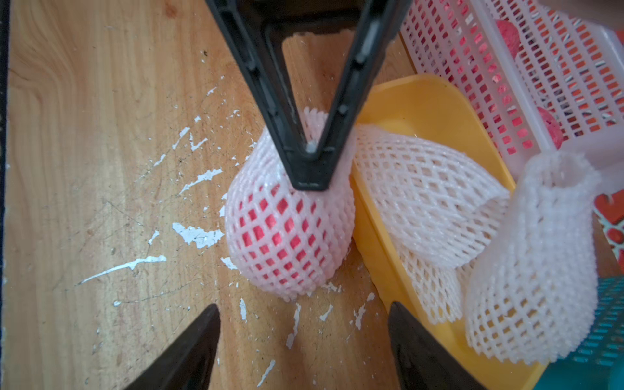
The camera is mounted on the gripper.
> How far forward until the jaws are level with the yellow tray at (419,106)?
Estimated 19.8cm.
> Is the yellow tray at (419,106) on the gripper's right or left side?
For the yellow tray at (419,106), it's right.
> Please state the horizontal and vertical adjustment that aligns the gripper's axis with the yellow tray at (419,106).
Go 12.6cm right and 5.7cm up.
